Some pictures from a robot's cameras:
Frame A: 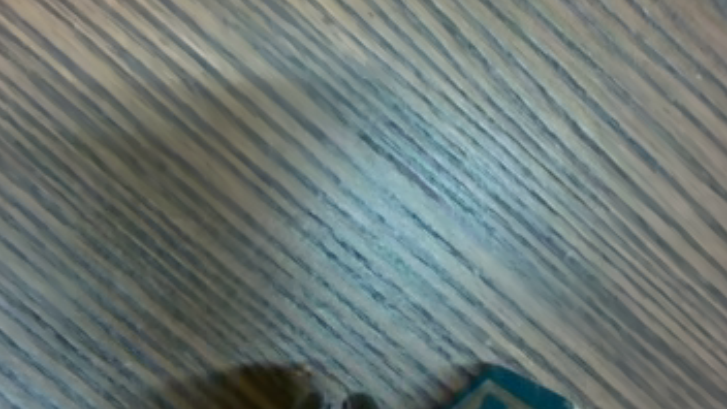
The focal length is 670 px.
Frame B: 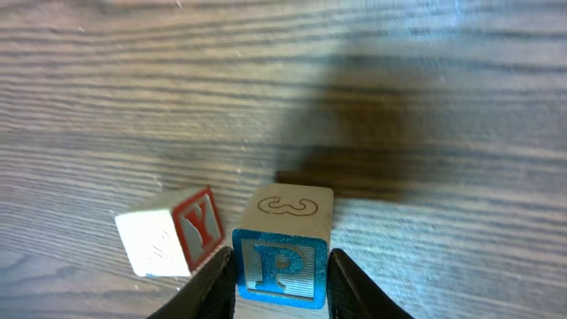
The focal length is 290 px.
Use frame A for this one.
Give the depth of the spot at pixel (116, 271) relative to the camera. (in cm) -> around 10.8 cm
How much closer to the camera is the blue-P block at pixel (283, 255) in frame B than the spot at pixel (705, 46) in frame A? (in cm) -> 4.2 cm
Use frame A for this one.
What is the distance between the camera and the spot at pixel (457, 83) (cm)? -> around 12.1 cm
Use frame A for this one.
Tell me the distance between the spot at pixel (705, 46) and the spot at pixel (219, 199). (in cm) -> around 9.7 cm
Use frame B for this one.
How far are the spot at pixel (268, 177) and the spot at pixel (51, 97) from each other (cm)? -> around 13.2 cm
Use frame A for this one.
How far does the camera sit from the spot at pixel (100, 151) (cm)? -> around 10.8 cm
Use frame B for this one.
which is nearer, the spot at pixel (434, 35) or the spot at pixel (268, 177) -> the spot at pixel (434, 35)
